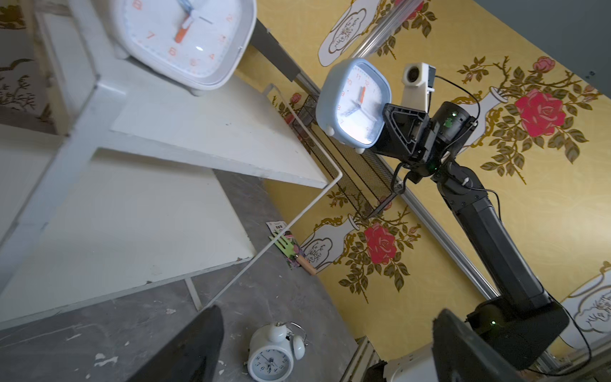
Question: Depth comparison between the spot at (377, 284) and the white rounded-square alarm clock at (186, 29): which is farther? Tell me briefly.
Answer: The spot at (377, 284) sits farther back.

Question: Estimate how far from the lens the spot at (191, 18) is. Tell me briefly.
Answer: Roughly 0.177 m.

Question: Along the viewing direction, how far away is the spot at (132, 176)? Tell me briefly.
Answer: 0.338 m, roughly.

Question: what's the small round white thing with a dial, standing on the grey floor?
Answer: a twin-bell alarm clock

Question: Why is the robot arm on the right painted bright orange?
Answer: It isn't orange, the arm on the right is black.

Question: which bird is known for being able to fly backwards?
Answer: the hummingbird

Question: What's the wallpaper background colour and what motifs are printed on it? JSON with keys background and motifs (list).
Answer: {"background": "yellow", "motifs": ["red flowers", "leafy stems", "white vases"]}

